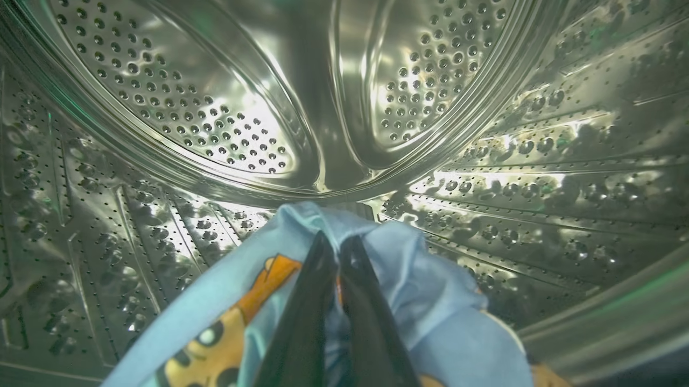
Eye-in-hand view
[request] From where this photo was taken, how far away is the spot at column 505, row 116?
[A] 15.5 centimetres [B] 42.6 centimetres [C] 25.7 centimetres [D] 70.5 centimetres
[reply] C
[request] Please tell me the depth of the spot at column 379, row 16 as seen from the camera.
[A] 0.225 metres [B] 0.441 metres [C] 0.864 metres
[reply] A
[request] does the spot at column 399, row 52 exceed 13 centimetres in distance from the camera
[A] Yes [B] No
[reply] A
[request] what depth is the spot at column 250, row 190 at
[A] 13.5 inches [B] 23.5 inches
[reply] A
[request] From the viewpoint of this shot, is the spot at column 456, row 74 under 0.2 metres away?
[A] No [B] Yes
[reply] A
